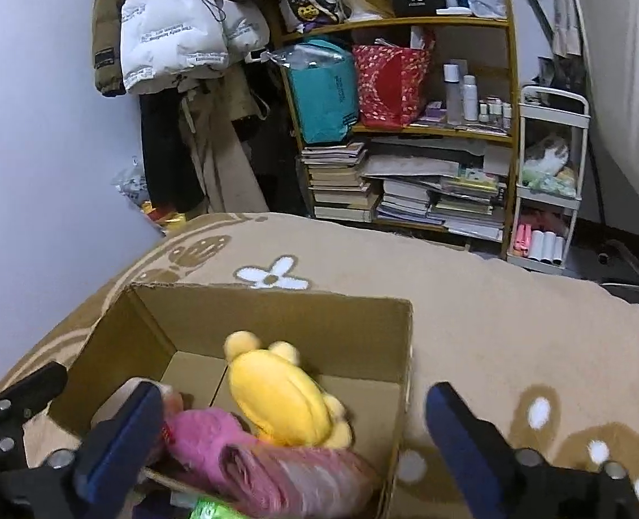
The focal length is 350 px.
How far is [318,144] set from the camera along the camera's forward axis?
1076mm

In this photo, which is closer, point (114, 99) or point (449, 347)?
point (449, 347)

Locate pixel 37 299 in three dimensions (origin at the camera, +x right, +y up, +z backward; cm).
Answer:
(-99.7, -12.0, -93.6)

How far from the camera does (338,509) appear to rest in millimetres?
142

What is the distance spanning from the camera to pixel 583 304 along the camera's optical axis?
0.33 meters

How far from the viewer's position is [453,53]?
0.89 metres

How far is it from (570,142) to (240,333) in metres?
1.03

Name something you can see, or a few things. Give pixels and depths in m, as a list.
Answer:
- pink plush (200,437): 0.229 m
- yellow plush (279,395): 0.230 m
- rolled pink towel (302,474): 0.143 m
- open cardboard box (274,299): 0.248 m

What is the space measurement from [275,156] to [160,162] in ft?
1.31

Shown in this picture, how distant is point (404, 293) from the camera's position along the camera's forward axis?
1.287 feet

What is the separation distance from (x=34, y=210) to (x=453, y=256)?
4.015 feet

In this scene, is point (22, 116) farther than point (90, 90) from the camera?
No

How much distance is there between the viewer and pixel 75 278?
106.5cm

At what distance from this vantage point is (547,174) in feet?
2.60

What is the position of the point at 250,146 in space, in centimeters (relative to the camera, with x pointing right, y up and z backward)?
(-23.3, 39.5, -115.1)

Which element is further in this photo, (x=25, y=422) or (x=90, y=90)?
(x=90, y=90)

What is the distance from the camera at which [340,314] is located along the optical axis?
24.1 centimetres

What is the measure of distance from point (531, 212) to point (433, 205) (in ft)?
1.12
